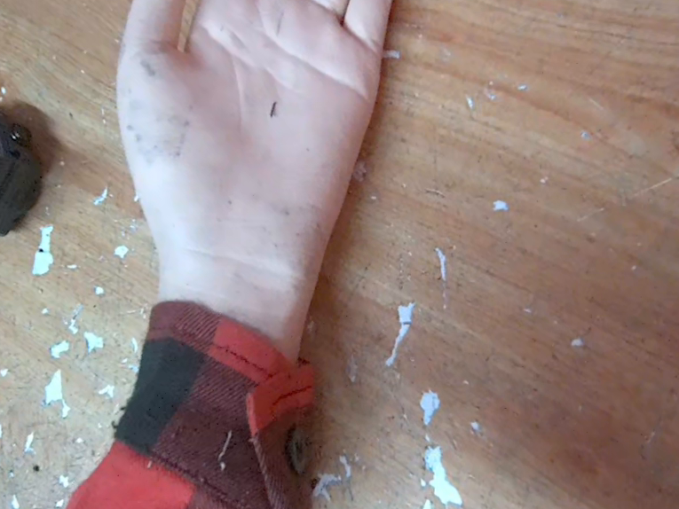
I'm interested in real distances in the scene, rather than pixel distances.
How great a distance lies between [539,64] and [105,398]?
196 mm

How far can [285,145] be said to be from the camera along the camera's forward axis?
19.2 centimetres

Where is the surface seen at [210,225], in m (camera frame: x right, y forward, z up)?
(-0.041, 0.183, 0.009)

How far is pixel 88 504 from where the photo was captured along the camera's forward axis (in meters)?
0.158

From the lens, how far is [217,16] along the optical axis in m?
0.196

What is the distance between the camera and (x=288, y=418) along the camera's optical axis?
0.568 feet

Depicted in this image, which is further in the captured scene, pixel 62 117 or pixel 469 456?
pixel 62 117

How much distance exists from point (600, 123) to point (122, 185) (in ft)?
0.592

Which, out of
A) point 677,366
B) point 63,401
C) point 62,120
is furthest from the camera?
point 62,120

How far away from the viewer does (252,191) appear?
0.187 meters

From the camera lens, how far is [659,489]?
0.177 m

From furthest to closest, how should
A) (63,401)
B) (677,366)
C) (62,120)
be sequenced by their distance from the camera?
(62,120) > (63,401) > (677,366)

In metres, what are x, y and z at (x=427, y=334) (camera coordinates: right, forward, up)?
(0.029, 0.201, -0.025)

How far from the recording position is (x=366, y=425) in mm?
200

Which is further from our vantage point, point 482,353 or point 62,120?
point 62,120

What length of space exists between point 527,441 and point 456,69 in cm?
12.0

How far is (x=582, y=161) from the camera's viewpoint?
0.200 m

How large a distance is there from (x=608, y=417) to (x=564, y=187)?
0.224ft

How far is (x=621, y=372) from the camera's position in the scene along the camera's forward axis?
18.5cm

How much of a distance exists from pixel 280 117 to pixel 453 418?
106mm

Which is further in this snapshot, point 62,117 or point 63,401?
point 62,117

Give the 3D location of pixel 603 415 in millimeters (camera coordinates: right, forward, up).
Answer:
(79, 184, -45)

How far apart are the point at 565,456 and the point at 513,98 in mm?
110
